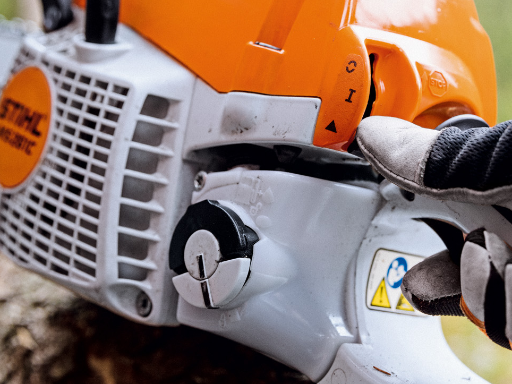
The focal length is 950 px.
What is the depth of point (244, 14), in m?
0.437
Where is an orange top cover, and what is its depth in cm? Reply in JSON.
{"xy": [318, 18], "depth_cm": 41.5}
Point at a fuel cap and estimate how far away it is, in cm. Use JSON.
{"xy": [210, 255], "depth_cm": 42.0}
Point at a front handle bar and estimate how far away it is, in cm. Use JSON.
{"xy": [56, 10], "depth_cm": 55.0}
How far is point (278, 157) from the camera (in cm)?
44.3
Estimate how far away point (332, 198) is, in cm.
42.4
